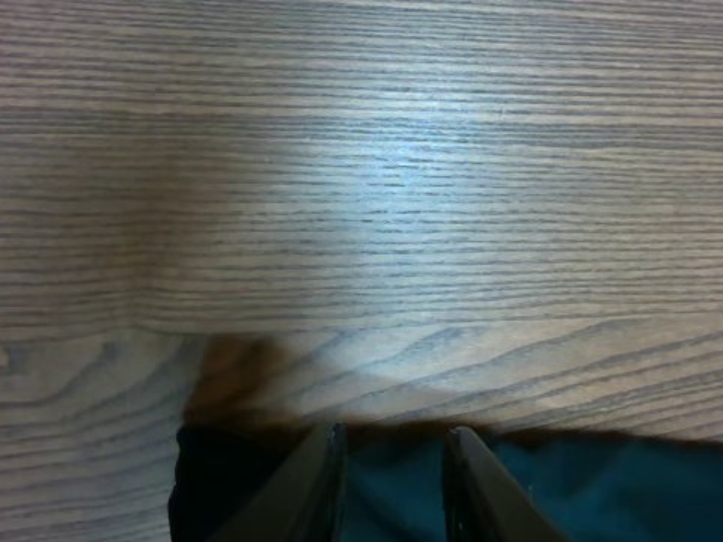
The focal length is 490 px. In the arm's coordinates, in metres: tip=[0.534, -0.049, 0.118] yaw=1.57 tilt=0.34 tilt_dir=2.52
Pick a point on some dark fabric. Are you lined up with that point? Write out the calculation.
Dark fabric: at (622, 490)
Where the gripper would land: (340, 299)
Error right in the image ≈ 0.146 m
Error up in the image ≈ -0.108 m
Image right, in the arm's axes = (cos(yaw), sin(yaw)) = (cos(1.57), sin(1.57)) = (0.001, 1.000)
Image up, in the arm's axes = (-sin(yaw), cos(yaw)) = (-1.000, 0.001)
Move = error right × image right + error up × image up = 0.146 × (0.001, 1.000) + (-0.108) × (-1.000, 0.001) = (0.108, 0.146) m
Target = tip + move = (0.534, -0.049) + (0.108, 0.146) = (0.642, 0.097) m
Length of the move = √(0.108² + 0.146²) = 0.182 m
Lined up (within 0.02 m)? 0.182 ≥ 0.02, so no
